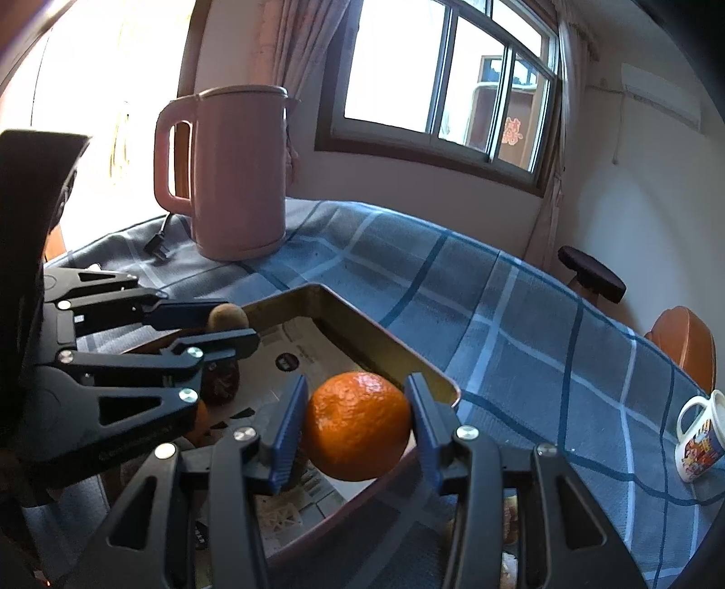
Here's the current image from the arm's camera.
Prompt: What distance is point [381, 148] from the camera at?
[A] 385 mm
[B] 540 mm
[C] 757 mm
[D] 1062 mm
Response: D

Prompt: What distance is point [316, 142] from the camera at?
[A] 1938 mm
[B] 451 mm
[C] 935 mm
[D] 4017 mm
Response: C

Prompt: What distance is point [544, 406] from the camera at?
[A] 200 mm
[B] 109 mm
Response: A

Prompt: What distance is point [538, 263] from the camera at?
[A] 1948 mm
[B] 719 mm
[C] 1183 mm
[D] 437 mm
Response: A

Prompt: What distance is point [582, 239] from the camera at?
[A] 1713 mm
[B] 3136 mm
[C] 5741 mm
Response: A

